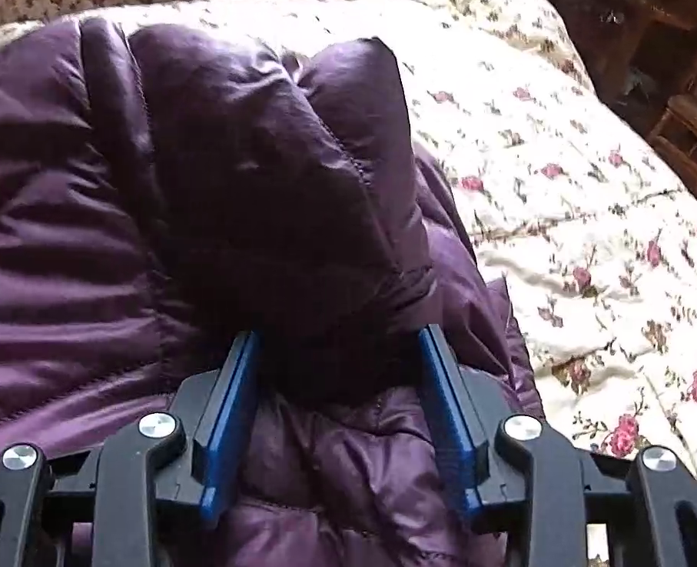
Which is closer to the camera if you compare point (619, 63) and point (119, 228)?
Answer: point (119, 228)
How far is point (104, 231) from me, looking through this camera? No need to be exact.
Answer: 118 mm
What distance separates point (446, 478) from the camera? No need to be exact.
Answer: 88 mm
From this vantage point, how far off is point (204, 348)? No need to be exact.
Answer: 119 mm
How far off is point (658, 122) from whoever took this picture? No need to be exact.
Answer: 1244 mm
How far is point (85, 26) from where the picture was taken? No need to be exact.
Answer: 129 mm
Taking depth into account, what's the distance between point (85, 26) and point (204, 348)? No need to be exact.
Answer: 120 mm
